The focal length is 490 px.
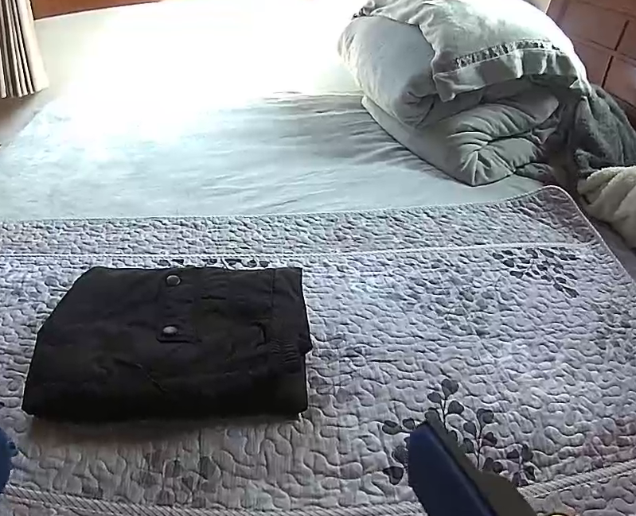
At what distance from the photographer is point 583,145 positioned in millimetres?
1101

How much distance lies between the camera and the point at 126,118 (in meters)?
1.450

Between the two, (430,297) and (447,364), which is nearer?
(447,364)

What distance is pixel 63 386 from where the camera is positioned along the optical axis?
46.7 centimetres

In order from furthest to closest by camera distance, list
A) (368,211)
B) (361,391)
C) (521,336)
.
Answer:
(368,211), (521,336), (361,391)

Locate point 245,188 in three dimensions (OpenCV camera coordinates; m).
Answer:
(-0.161, -0.158, 1.087)

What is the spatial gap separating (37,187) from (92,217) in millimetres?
259

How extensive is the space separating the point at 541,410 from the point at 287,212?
63.0cm

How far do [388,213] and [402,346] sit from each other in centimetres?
39.5

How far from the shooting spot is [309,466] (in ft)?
1.628

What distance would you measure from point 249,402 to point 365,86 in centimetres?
114.1

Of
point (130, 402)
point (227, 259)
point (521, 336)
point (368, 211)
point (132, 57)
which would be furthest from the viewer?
point (132, 57)

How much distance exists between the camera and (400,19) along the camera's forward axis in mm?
1314

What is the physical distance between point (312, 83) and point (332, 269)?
1672 millimetres

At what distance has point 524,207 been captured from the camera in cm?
102.2

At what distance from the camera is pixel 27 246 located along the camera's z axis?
815 millimetres

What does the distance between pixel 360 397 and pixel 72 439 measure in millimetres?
347

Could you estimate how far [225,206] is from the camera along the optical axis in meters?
1.011

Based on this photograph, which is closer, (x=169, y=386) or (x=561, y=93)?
(x=169, y=386)

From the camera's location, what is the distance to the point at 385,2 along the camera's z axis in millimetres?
1423

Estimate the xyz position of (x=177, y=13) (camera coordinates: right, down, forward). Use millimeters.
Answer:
(-593, -1152, 1982)

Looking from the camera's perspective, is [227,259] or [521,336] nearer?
[521,336]

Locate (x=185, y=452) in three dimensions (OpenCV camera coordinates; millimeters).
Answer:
(-140, 216, 490)
